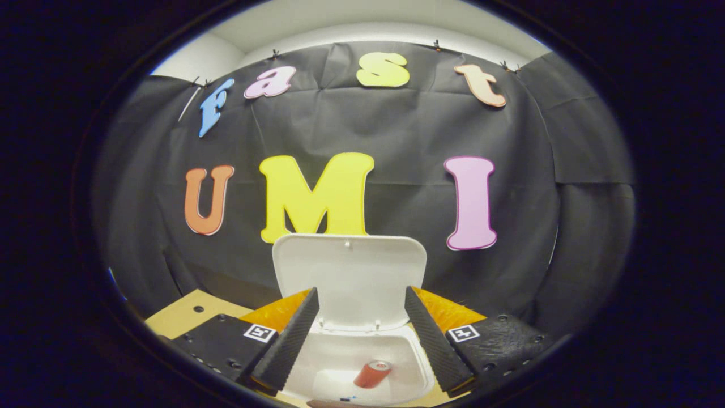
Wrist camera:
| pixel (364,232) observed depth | 0.494 m |
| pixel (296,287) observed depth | 0.205 m |
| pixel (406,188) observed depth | 0.487 m |
